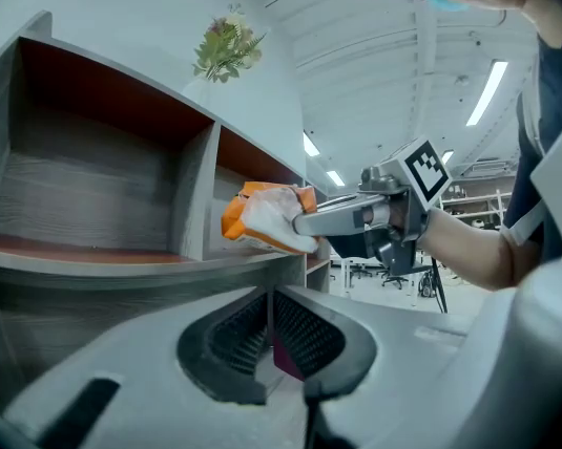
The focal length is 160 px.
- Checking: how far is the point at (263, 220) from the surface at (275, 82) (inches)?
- about 34 inches
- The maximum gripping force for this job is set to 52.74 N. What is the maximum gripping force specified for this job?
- The maximum gripping force specified for this job is 52.74 N.
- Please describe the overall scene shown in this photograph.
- The photograph shows an indoor room with a bright white ceiling, lit by long light fixtures. A shelving unit with open compartments stands on the left, and a person's arm on the right is alongside a gripping device that holds an orange and white item. The jaws of another gripper are visible at the bottom of the view.
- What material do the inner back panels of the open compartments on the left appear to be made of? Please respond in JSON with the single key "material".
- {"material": "wood or wood-effect board"}
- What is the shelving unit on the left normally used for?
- It is normally used for storing or displaying items.
